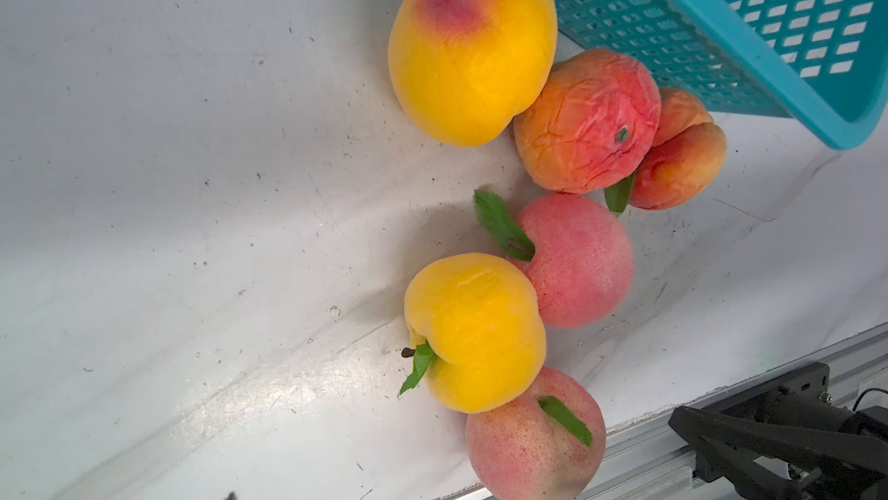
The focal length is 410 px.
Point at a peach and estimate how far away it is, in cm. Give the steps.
Pixel: (532, 461)
Endpoints: (482, 482), (598, 406)
Span in pixels = √((598 - 482)² + (482 - 406)²) = 139 px
True span ≈ 7.9 cm
Depth = focal length × true span / span in pixels = 410 × 7.9 / 139 = 23.3 cm
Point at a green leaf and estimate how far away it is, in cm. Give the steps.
Pixel: (492, 210)
Endpoints: (475, 190), (527, 261)
Span in pixels = √((527 - 475)² + (261 - 190)²) = 88 px
True span ≈ 5.3 cm
Depth = focal length × true span / span in pixels = 410 × 5.3 / 88 = 24.7 cm
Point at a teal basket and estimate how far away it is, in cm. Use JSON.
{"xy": [768, 17], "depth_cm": 26.6}
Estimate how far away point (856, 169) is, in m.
0.42
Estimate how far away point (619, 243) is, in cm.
21.9
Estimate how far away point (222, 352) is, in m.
0.21
